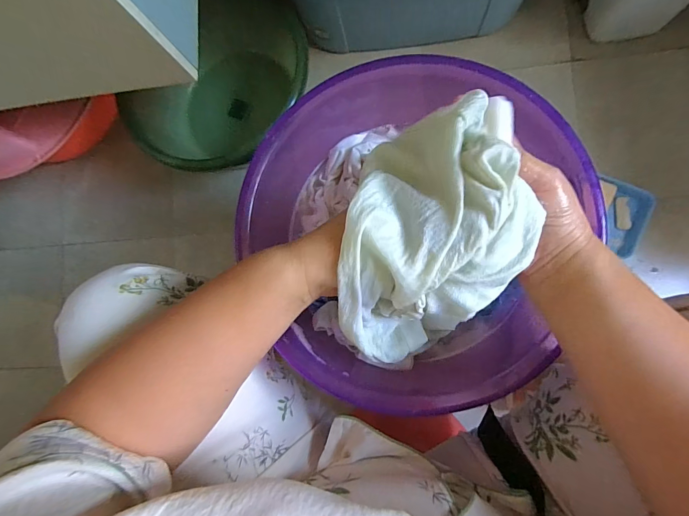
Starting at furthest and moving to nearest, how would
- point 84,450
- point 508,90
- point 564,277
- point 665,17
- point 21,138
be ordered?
point 21,138, point 665,17, point 508,90, point 564,277, point 84,450

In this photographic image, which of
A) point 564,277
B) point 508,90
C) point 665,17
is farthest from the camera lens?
point 665,17

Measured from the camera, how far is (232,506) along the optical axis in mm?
204

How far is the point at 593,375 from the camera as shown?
0.247 m

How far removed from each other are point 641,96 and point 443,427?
747 millimetres

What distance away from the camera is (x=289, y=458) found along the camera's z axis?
1.216 feet

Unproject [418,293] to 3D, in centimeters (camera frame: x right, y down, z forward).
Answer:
(4.9, 2.3, 23.5)

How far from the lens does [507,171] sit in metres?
0.217

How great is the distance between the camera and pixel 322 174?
0.448m

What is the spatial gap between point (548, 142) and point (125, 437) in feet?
1.395

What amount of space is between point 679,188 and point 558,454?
0.666m

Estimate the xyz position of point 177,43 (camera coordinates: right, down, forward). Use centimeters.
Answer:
(-22.3, -28.7, 47.1)

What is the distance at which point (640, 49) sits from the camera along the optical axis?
693mm

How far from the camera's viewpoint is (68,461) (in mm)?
201

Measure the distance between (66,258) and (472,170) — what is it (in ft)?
3.340

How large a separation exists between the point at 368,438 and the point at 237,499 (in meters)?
0.178

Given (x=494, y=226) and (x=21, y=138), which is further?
(x=21, y=138)

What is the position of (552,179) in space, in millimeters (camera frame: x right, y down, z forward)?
(141, -53, 239)

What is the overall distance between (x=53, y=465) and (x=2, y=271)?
0.985m

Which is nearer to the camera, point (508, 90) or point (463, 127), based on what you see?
point (463, 127)

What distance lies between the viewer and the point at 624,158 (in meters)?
0.712

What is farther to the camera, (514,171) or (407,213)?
(407,213)

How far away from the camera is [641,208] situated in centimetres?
67.7
